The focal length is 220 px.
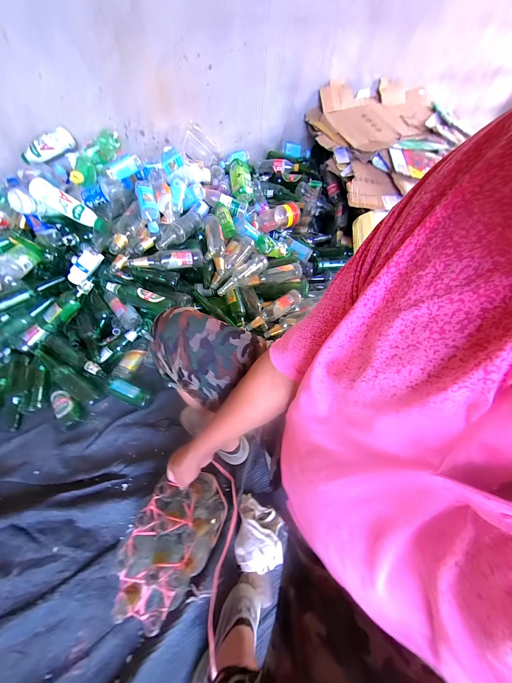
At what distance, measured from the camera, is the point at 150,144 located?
3.193 feet

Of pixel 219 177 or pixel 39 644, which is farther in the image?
pixel 219 177

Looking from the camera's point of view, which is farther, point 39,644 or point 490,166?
point 39,644

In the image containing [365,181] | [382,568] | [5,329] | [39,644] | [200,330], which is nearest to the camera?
[382,568]

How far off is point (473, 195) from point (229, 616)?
876mm

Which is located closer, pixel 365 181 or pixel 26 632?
pixel 26 632

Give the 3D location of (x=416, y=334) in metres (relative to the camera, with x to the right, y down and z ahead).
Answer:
(0.120, -0.005, 0.165)

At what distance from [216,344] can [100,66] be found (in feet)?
3.917

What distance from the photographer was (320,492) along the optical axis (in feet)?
0.817

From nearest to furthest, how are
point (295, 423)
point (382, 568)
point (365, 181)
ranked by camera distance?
point (382, 568)
point (295, 423)
point (365, 181)

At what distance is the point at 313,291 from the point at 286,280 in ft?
0.504

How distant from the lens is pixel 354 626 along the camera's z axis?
27.4cm

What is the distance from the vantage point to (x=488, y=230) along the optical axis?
0.463ft

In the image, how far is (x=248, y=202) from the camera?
40.64 inches

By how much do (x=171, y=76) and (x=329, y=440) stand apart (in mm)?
1406

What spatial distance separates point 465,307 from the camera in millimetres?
144

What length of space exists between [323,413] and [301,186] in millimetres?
1199

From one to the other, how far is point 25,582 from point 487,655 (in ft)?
3.154

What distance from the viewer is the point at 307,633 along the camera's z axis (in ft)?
0.961

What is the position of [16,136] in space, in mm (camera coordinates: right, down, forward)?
(-860, -734, 789)

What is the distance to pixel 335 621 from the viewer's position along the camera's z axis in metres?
0.288

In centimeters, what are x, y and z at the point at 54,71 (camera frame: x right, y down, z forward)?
(-68.9, -92.1, 75.1)

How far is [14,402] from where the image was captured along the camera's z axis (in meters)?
0.733
